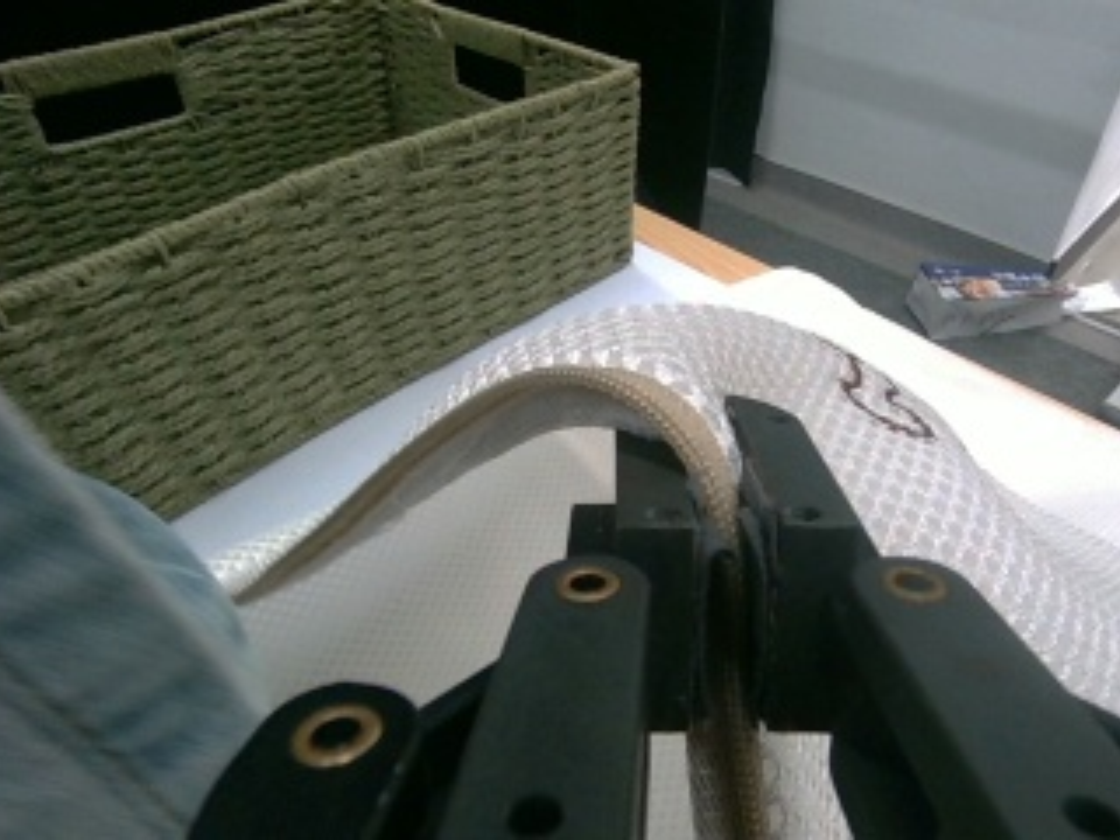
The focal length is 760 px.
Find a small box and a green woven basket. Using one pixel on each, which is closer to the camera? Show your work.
Small box: pixel (967, 299), depth ~ 143.6 cm
Green woven basket: pixel (208, 271), depth ~ 28.5 cm
Compare the depths: 28.5 < 143.6
Closer: green woven basket
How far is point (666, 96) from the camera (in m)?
1.29
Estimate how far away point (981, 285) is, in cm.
146.8
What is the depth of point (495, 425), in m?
0.14
